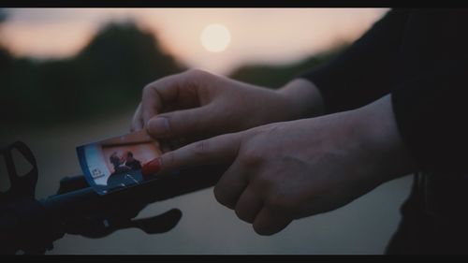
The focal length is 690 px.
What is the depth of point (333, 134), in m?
0.537
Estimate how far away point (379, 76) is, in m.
0.707
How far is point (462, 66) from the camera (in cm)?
48.8
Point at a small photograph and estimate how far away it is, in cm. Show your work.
Position in the image: (119, 161)
Endpoints: (82, 170), (160, 150)
Apparent span = sqrt((160 - 82)^2 + (170 - 150)^2) = 81 px
Real span: about 7.0 cm
Depth = focal length * real span / apparent span = 690 * 7.0 / 81 = 59.6 cm
